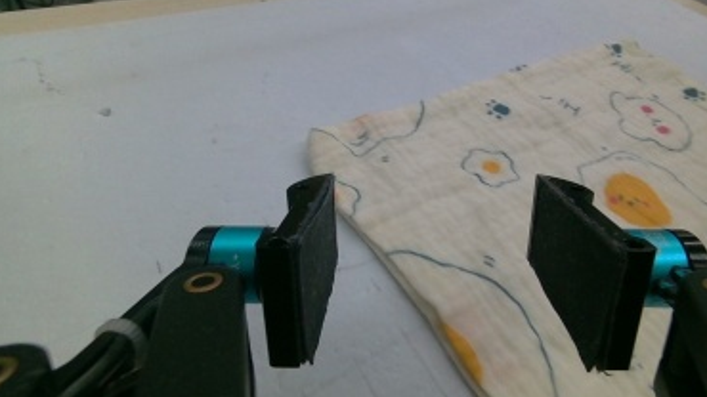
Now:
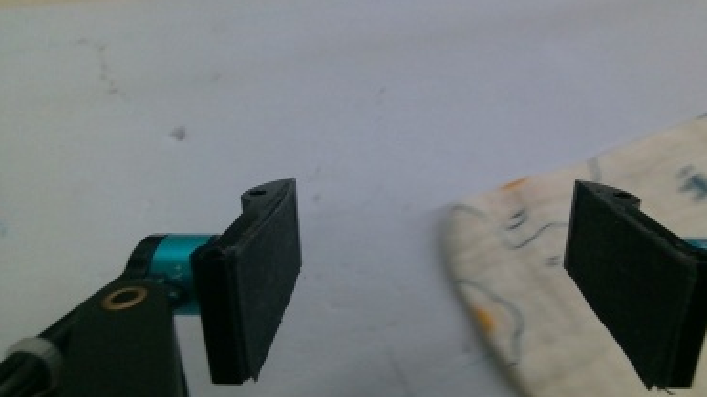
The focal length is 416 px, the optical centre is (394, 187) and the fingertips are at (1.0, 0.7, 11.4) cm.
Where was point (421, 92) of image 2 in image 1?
[295, 71]
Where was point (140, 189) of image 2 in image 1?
[76, 148]
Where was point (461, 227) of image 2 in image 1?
[316, 142]
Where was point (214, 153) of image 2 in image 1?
[134, 122]
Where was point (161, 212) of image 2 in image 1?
[94, 160]
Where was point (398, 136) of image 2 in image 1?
[276, 98]
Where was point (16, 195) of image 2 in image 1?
out of view
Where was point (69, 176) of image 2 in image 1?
[18, 143]
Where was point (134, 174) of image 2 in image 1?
[71, 139]
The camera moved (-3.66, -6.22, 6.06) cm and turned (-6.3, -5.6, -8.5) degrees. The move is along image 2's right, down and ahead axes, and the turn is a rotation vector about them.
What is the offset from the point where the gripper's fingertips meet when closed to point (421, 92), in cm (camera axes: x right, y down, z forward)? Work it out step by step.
Match in image 1: (295, 71)
Lens distortion: small
With the camera's turn undone = (295, 71) rotated by (6.3, 5.6, 8.5) degrees = (356, 12)
Parallax in y = 12 − 92 = -80 px
Pixels from centre = 12 − 187 = -175 px
Depth = (focal length × move down − pixels from centre × move ahead) / parallax = (416 × (-6.22) − (-175) × 6.06) / (-80) = (-2587.52 − (-1060.5)) / (-80) = -1527.02 / (-80) = 19.1 cm
Right of the camera = (x − centre x) × depth / focal length = (421 − 394) × 19.1 / 416 = 1.2 cm
Down from the camera = (y − centre y) × depth / focal length = (92 − 187) × 19.1 / 416 = -4.4 cm
From the fingertips = (right, down, depth) − fingertips = (1.2, -4.4, 19.1) − (1.0, 0.7, 11.4) = (0.2, -5.1, 7.7) cm
Between the fingers? no
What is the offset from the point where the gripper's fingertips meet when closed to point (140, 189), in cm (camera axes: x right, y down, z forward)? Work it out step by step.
Match in image 1: (76, 148)
Lens distortion: small
With the camera's turn undone = (76, 148) rotated by (6.3, 5.6, 8.5) degrees = (142, 63)
Parallax in y = 63 − 189 = -126 px
Pixels from centre = 63 − 187 = -124 px
Depth = (focal length × move down − pixels from centre × move ahead) / parallax = (416 × (-6.22) − (-124) × 6.06) / (-126) = (-2587.52 − (-751.44)) / (-126) = -1836.08 / (-126) = 14.6 cm
Right of the camera = (x − centre x) × depth / focal length = (140 − 394) × 14.6 / 416 = -8.9 cm
Down from the camera = (y − centre y) × depth / focal length = (189 − 187) × 14.6 / 416 = 0.1 cm
From the fingertips = (right, down, depth) − fingertips = (-8.9, 0.1, 14.6) − (1.0, 0.7, 11.4) = (-9.9, -0.6, 3.2) cm
Between the fingers? no
